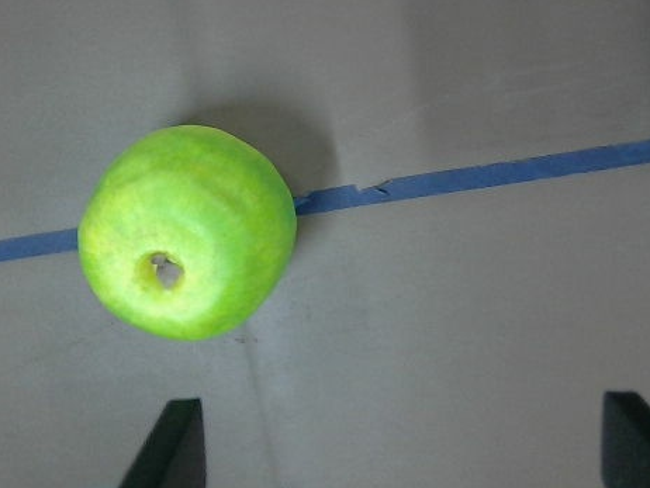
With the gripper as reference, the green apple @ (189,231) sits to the left.
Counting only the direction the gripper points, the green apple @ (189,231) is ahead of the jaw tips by 6.7 centimetres.
